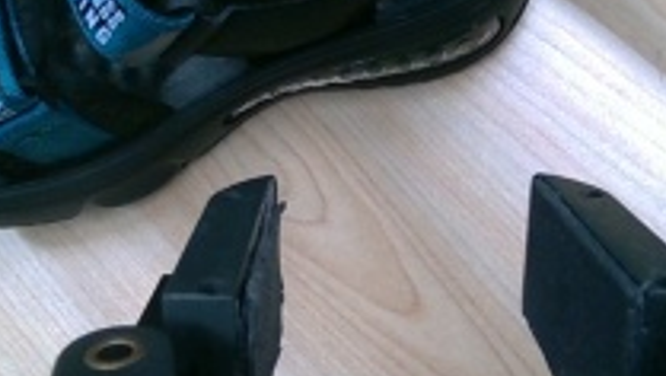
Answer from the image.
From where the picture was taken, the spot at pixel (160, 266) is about 20.3 cm away.
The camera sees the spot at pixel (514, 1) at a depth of 19.1 cm.
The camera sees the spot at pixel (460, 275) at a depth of 19.2 cm.
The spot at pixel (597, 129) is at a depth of 19.7 cm.
